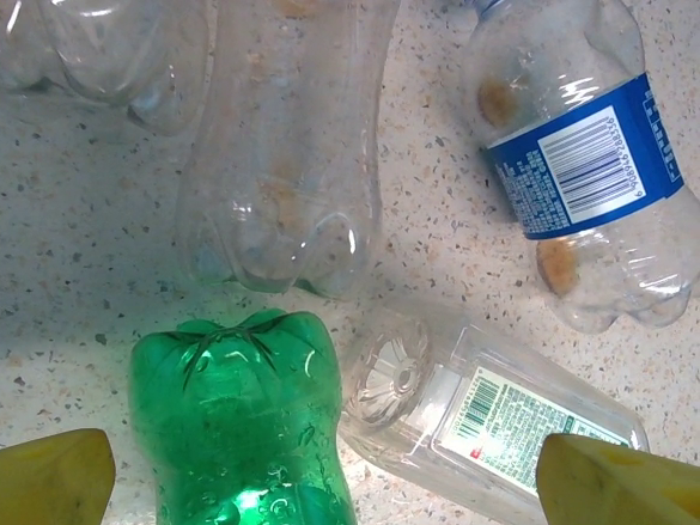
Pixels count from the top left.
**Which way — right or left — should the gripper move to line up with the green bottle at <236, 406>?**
Left

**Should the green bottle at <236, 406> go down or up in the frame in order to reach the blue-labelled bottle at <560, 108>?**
Up

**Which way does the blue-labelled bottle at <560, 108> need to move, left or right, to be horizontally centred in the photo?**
Left

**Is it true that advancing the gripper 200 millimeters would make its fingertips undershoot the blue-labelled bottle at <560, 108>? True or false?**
False

